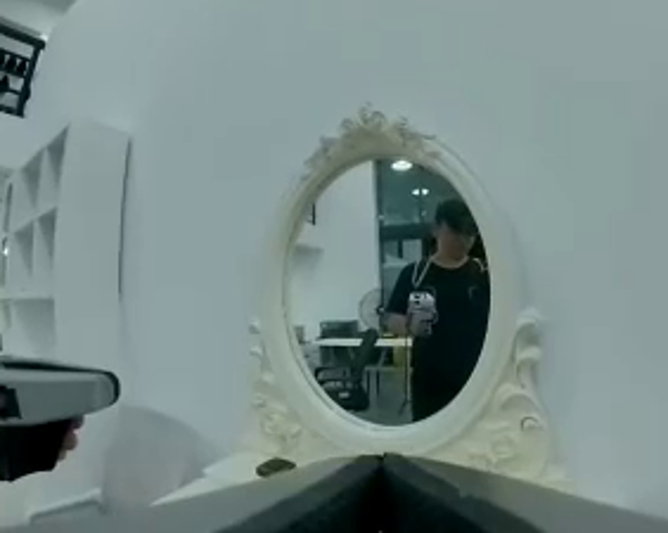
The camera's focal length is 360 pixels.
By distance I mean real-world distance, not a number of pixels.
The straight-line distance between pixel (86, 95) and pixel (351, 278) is 1703 mm.
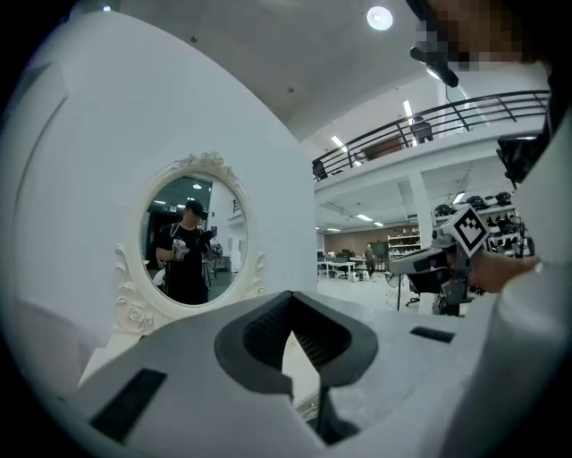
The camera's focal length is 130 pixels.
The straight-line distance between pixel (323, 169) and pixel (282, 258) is 3335 mm.
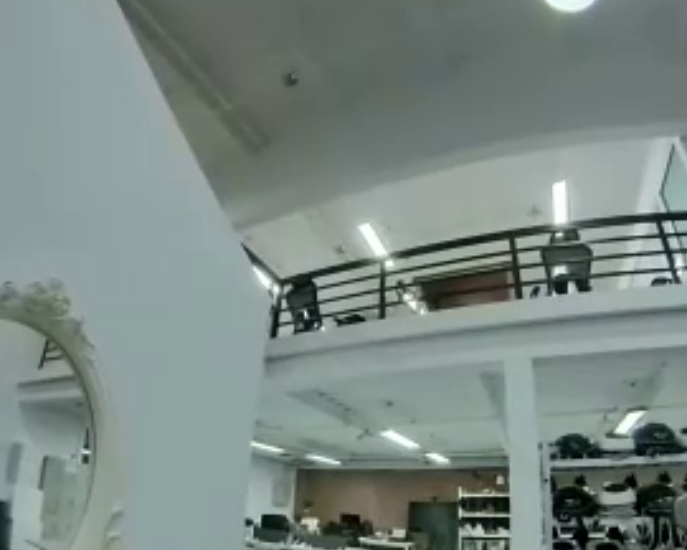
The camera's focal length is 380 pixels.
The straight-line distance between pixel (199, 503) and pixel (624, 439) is 2765 mm.
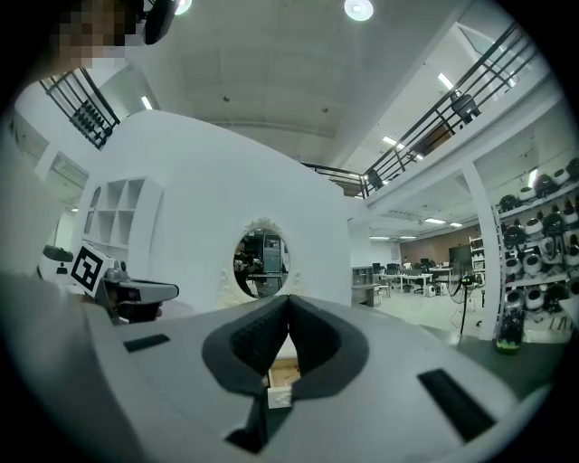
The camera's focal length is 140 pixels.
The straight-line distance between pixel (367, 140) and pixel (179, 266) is 5744 mm.
